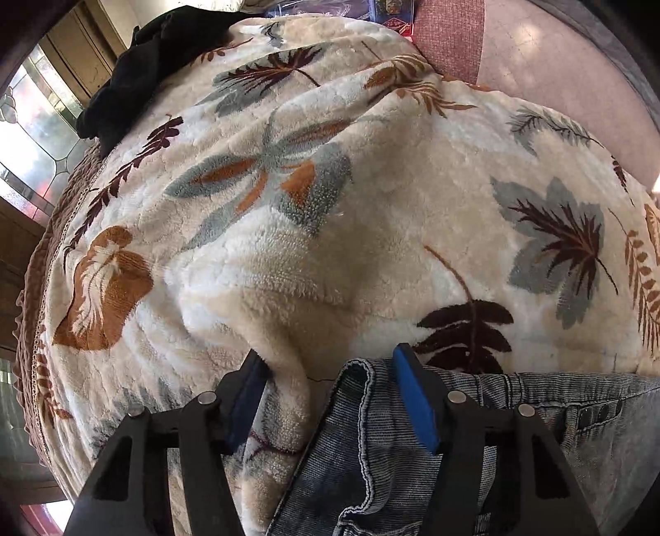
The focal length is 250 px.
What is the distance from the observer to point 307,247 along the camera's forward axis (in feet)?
0.347

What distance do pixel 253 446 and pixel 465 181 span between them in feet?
0.674

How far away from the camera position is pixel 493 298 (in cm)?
12.5

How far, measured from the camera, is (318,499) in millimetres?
88

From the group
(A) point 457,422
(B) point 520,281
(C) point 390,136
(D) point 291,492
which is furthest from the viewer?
(C) point 390,136

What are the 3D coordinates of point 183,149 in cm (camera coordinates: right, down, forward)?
(-13.6, -12.5, 18.3)

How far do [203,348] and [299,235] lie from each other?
0.244 feet

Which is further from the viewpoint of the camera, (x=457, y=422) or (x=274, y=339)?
(x=274, y=339)

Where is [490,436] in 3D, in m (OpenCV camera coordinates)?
(0.053, 0.050, 0.059)

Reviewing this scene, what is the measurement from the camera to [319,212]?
4.40 inches

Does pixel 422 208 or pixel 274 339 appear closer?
pixel 274 339

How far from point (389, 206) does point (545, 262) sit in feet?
0.397

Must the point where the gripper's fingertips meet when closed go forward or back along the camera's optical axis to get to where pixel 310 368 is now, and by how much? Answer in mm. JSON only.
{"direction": "back", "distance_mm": 25}

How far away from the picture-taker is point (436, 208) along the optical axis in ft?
0.477

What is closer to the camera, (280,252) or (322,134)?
(280,252)

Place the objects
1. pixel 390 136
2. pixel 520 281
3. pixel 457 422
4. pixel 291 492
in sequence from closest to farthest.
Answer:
pixel 457 422 < pixel 291 492 < pixel 520 281 < pixel 390 136

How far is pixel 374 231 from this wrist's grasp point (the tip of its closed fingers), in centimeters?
6.8

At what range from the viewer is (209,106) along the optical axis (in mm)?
200

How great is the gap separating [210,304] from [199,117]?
22.6cm

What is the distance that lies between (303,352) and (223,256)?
0.053 meters

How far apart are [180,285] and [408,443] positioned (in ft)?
0.464

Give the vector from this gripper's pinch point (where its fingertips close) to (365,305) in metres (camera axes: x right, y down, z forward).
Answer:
(0.018, -0.024, -0.006)

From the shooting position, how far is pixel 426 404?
2.88 inches

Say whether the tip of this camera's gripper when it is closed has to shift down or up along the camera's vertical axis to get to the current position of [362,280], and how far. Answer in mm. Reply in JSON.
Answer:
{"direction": "up", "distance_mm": 36}

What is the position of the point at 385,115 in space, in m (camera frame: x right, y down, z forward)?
(0.041, -0.123, 0.152)

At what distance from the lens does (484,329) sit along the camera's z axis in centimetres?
12.1

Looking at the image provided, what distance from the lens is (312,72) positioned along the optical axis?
0.188m
